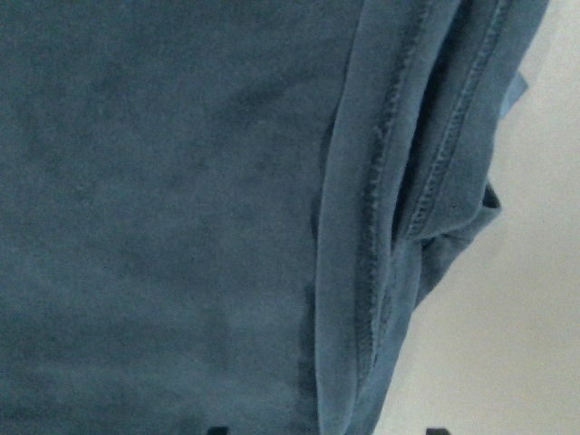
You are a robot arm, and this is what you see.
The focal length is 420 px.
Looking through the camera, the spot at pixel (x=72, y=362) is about 157 mm away.
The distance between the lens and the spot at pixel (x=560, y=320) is 188 mm.
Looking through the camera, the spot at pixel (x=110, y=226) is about 145 mm away.
